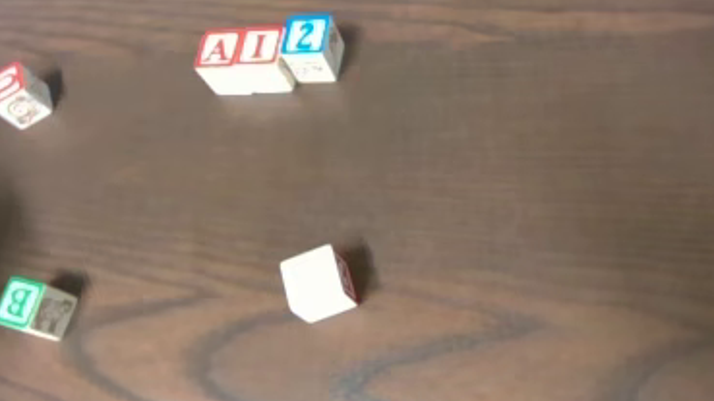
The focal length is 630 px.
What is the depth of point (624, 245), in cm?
33.1
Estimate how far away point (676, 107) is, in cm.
34.8
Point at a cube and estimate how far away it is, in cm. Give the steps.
Pixel: (18, 93)
Opposite edges: (2, 116), (33, 76)
Span in pixels = sqrt((33 - 2)**2 + (116 - 76)**2) = 51 px
Physical span ~ 3.7 cm
Depth = focal length * physical span / span in pixels = 630 * 3.7 / 51 = 45.7 cm
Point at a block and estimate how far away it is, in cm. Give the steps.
Pixel: (316, 272)
Opposite edges: (306, 254), (328, 316)
Span in pixels = sqrt((328 - 306)**2 + (316 - 254)**2) = 66 px
Physical span ~ 3.7 cm
Depth = focal length * physical span / span in pixels = 630 * 3.7 / 66 = 35.3 cm
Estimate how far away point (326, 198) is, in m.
0.388
